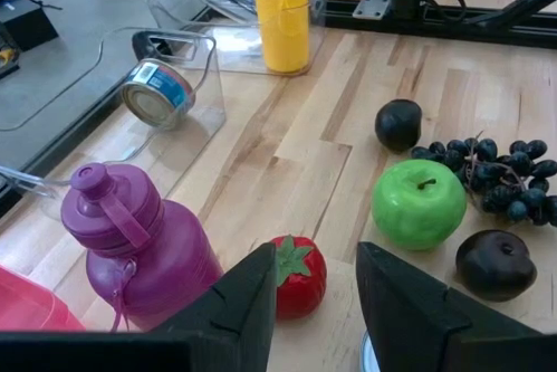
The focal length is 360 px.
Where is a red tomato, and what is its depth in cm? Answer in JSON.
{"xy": [300, 260], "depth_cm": 28.2}
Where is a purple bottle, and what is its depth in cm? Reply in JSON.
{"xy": [154, 268], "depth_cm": 19.6}
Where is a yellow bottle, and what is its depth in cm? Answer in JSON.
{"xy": [294, 58], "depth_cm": 54.8}
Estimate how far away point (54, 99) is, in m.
2.229
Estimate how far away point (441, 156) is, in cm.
38.4
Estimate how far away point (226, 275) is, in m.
0.081
